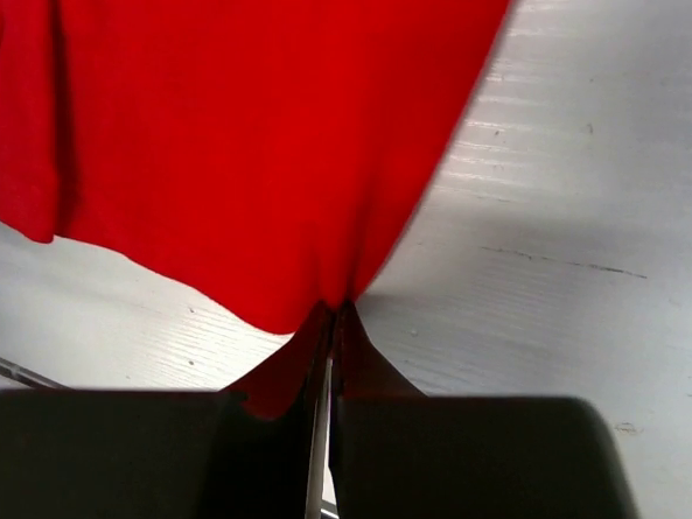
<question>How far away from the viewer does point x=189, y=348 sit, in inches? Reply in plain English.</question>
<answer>From where the picture was taken, point x=189, y=348 is about 8 inches away.</answer>
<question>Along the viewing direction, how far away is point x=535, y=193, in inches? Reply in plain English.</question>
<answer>The camera's distance to point x=535, y=193 comes out to 4 inches.</answer>
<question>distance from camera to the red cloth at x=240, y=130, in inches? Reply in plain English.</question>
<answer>The red cloth at x=240, y=130 appears at a camera distance of 5 inches.</answer>
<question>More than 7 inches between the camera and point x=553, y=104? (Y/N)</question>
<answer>N</answer>
